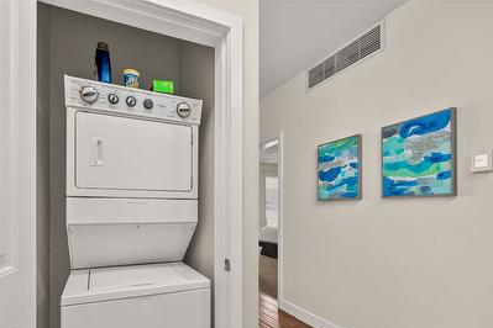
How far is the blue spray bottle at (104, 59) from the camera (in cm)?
149.3
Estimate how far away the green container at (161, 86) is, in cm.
151.4
